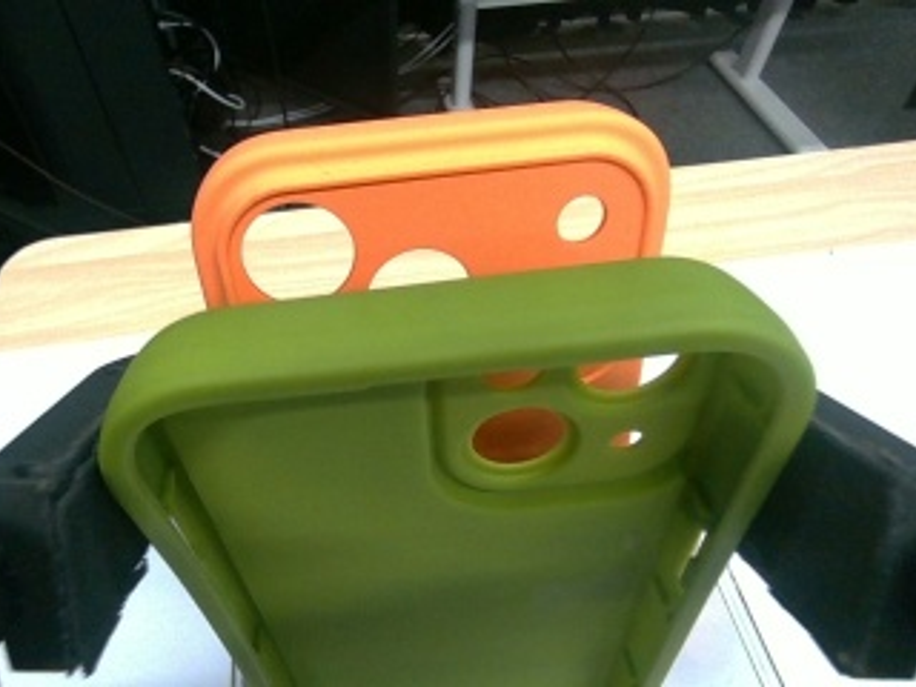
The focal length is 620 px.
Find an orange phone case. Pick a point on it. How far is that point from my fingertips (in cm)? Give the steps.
Where the fingertips would meet: pixel (430, 385), depth ~ 11.4 cm
Orange phone case: pixel (445, 201), depth ~ 9.0 cm
Ahead = object depth - fingertip depth = 9.0 - 11.4 = -2.4 cm
Right of the fingertips ~ 0.0 cm
Down from the fingertips ~ -2.8 cm
Distance = sqrt(ahead**2 + right**2 + down**2) = sqrt((-2.4)**2 + 0.0**2 + (-2.8)**2) = 3.7 cm
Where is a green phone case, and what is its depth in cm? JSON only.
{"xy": [459, 530], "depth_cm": 8.9}
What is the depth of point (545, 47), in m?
1.759
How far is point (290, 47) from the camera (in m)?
1.328
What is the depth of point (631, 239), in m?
0.096
